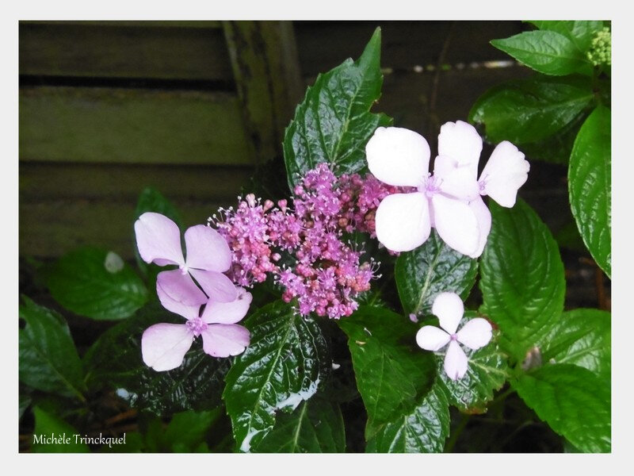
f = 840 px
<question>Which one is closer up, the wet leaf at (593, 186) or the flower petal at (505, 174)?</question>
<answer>The flower petal.</answer>
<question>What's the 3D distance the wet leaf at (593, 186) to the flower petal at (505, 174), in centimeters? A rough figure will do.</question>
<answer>Around 11 centimeters.</answer>
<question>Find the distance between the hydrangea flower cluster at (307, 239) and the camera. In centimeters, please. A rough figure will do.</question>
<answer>Around 46 centimeters.</answer>
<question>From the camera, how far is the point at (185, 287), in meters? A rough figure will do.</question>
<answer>Around 0.44 meters.</answer>
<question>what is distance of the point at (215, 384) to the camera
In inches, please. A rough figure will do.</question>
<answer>Around 20 inches.</answer>
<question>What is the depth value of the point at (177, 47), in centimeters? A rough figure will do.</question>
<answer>Around 71 centimeters.</answer>
